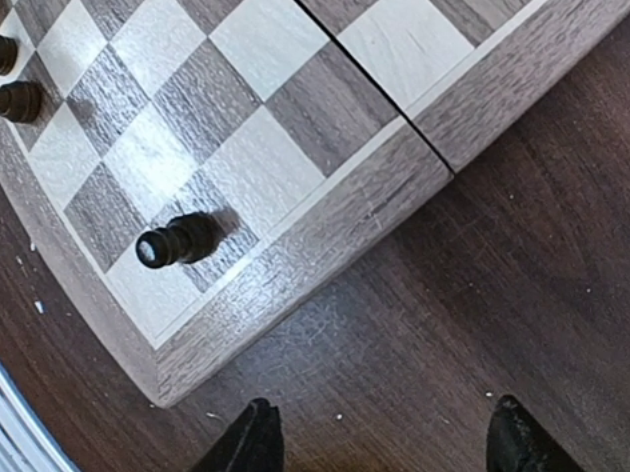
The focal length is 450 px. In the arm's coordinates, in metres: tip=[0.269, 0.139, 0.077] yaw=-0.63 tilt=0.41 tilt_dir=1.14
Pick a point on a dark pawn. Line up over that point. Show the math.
Dark pawn: pixel (188, 238)
Where the gripper would land: (398, 323)
Gap right in the image ≈ -0.061 m
Gap up in the image ≈ 0.037 m
Image right, in the arm's axes = (cos(yaw), sin(yaw)) = (cos(-0.63), sin(-0.63)) = (0.808, -0.589)
Image up, in the arm's axes = (-sin(yaw), cos(yaw)) = (0.589, 0.808)
Move = gap right × image right + gap up × image up = -0.061 × (0.808, -0.589) + 0.037 × (0.589, 0.808) = (-0.027, 0.066) m
Goal = tip + move = (0.269, 0.139) + (-0.027, 0.066) = (0.242, 0.205) m
Length of the move = √((-0.027)² + 0.066²) = 0.071 m
Lined up already (within 0.02 m)? 0.071 ≥ 0.02, so no
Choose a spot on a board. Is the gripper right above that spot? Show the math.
Board: pixel (271, 47)
Where the gripper would land: (398, 323)
Gap right in the image ≈ -0.036 m
Gap up in the image ≈ 0.095 m
Image right, in the arm's axes = (cos(yaw), sin(yaw)) = (cos(-0.63), sin(-0.63)) = (0.808, -0.589)
Image up, in the arm's axes = (-sin(yaw), cos(yaw)) = (0.589, 0.808)
Move = gap right × image right + gap up × image up = -0.036 × (0.808, -0.589) + 0.095 × (0.589, 0.808) = (0.027, 0.098) m
Goal = tip + move = (0.269, 0.139) + (0.027, 0.098) = (0.296, 0.237) m
Length of the move = √(0.027² + 0.098²) = 0.102 m
Lined up (within 0.02 m)? 0.102 ≥ 0.02, so no
